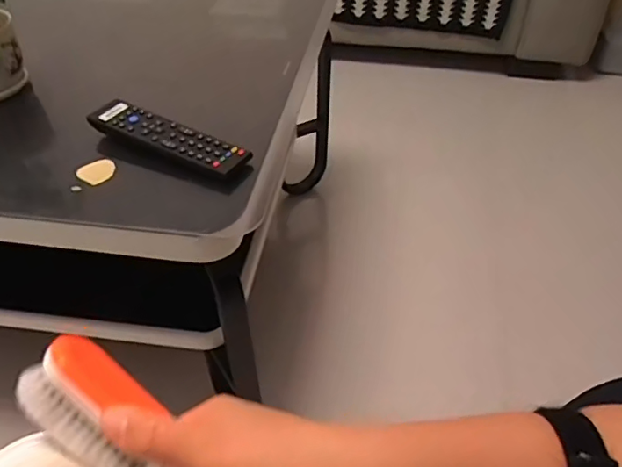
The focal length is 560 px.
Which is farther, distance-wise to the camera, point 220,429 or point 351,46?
point 351,46

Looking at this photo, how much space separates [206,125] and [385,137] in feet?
4.282

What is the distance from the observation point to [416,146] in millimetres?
2123

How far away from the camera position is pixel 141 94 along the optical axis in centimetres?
85.4

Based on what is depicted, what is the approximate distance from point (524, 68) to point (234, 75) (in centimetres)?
111.4

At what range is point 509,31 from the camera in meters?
1.581

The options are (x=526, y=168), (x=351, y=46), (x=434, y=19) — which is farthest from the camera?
(x=526, y=168)

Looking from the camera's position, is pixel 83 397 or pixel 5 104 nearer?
pixel 83 397

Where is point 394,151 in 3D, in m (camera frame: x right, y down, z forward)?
(0.320, -0.317, 2.150)

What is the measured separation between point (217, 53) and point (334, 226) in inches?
69.09

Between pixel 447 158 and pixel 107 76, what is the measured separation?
1568mm

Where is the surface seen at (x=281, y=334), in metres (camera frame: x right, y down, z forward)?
(-0.076, 0.261, 1.445)

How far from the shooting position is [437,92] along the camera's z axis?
72.35 inches

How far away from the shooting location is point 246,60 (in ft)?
2.617

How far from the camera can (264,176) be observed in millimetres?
604

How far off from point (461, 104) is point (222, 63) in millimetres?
1264

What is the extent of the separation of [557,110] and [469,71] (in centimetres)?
33.8

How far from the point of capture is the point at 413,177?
7.455 ft

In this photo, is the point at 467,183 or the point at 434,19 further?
the point at 467,183

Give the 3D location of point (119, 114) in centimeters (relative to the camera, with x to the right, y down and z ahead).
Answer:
(-21.6, -13.4, 62.8)

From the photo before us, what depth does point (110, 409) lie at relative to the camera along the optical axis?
280mm

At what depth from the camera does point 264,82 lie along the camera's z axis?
0.802 meters

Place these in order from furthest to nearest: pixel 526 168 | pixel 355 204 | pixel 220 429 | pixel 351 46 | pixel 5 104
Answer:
pixel 355 204
pixel 526 168
pixel 351 46
pixel 5 104
pixel 220 429
